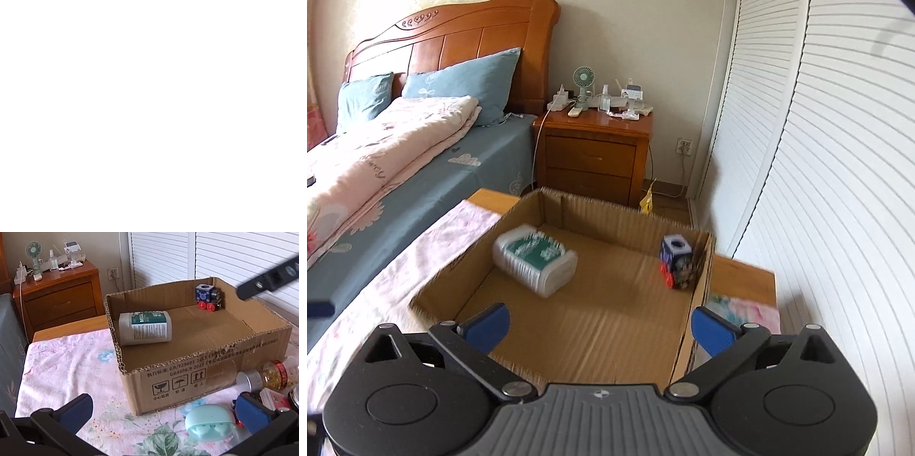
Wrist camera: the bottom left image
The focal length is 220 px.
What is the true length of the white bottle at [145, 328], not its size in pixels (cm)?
8.1 cm
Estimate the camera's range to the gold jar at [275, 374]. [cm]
26.8 cm
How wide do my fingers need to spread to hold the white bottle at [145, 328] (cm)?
5.6 cm
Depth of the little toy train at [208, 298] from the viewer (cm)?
45.2 cm
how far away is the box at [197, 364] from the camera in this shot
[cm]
25.5 cm
